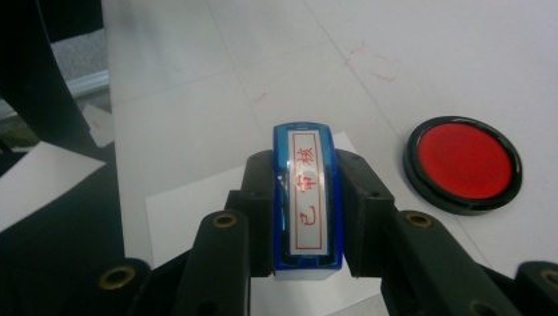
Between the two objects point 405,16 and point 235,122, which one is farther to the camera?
point 405,16

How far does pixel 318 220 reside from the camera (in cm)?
8.2

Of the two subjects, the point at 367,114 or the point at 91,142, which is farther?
the point at 91,142

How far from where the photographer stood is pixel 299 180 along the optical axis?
0.09m

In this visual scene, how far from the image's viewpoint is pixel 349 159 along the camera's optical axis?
95 millimetres

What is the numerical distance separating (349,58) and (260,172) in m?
0.20

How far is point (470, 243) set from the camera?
17.2cm

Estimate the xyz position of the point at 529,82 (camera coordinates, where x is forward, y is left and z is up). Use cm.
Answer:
(23.1, -20.0, 6.1)

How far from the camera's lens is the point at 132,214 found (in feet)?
0.63

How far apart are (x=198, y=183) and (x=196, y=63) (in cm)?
11.8

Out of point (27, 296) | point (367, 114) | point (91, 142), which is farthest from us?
point (91, 142)

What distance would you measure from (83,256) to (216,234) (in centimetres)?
16.6

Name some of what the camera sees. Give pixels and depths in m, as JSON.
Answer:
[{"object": "blue stamp", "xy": [306, 192], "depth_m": 0.084}]

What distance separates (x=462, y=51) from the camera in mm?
251

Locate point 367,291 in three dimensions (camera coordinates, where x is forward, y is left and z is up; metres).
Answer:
(0.162, -0.050, -0.075)

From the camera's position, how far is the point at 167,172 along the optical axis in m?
0.20

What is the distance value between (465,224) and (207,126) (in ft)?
0.61

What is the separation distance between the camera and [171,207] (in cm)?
19.2
